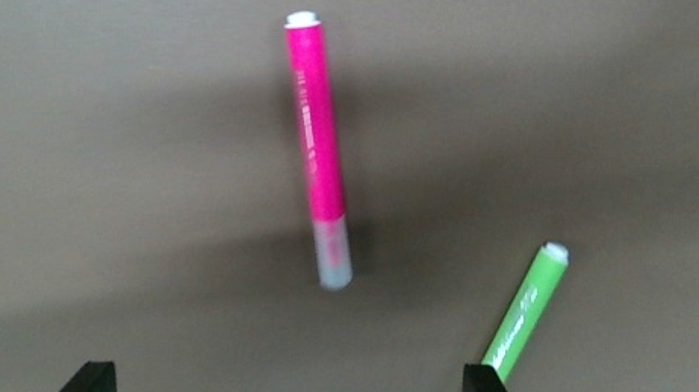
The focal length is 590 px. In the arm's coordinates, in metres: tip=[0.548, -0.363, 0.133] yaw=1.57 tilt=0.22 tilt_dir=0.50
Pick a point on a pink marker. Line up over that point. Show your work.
Pink marker: at (316, 147)
Where the gripper would land: (279, 211)
Error right in the picture: about 0.018 m
Error up in the picture: about 0.033 m
Picture right, in the arm's axes = (cos(yaw), sin(yaw)) = (cos(1.57), sin(1.57)) = (0.001, 1.000)
Picture up, in the arm's axes = (-sin(yaw), cos(yaw)) = (-1.000, 0.001)
Move = error right * picture right + error up * picture up = 0.018 * (0.001, 1.000) + 0.033 * (-1.000, 0.001) = (-0.033, 0.018) m
Goal = tip + move = (0.548, -0.363) + (-0.033, 0.018) = (0.515, -0.345) m
Distance to move = sqrt((-0.033)^2 + 0.018^2) = 0.038 m
Lined up to begin with (within 0.02 m)? 0.038 >= 0.02, so no
